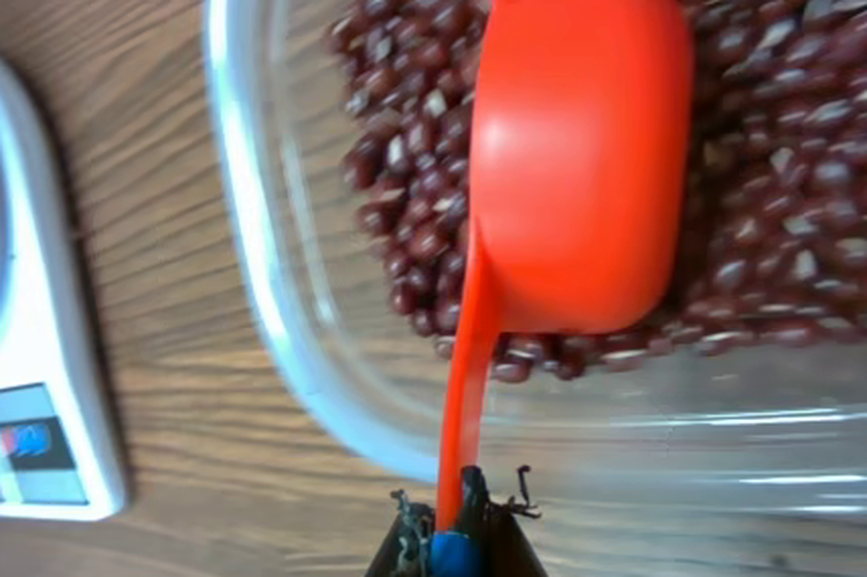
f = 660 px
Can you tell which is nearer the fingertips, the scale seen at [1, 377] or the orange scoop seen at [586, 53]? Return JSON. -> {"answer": "orange scoop"}
